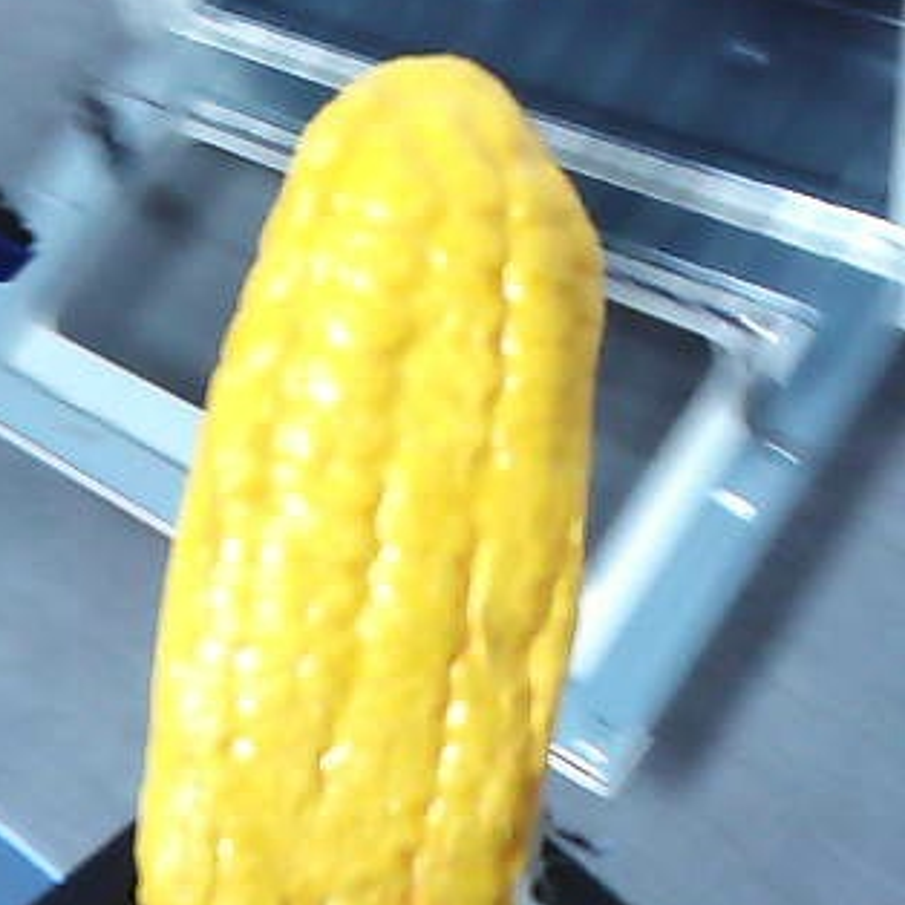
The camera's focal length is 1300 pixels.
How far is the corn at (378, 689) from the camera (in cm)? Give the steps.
Physical size: about 3.3 cm
Edges: (154, 662), (554, 711)
Size in pixels = sqrt((554 - 154)^2 + (711 - 662)^2) = 403 px
Depth = focal length * physical size / size in pixels = 1300 * 3.3 / 403 = 10.6 cm
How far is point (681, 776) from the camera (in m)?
0.366
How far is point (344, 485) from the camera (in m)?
0.103
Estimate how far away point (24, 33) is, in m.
0.580
